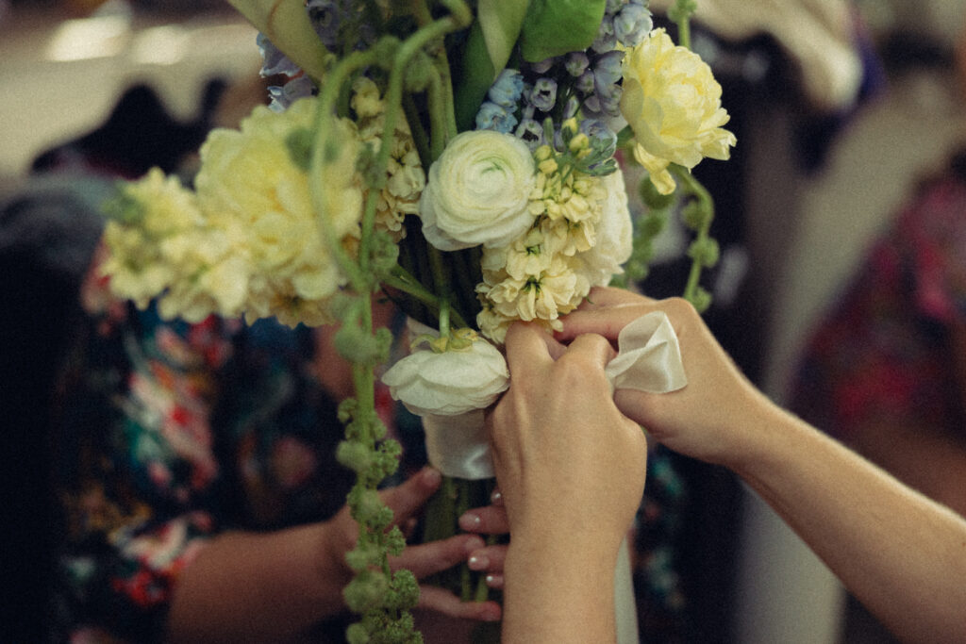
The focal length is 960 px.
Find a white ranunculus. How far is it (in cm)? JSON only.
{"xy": [449, 379], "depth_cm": 44.2}
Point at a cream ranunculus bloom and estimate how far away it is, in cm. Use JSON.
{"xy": [673, 108], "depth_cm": 42.1}
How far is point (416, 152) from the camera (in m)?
0.431
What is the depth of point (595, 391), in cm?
45.2
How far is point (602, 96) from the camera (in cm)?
43.8
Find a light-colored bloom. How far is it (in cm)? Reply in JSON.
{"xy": [279, 206], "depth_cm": 37.4}
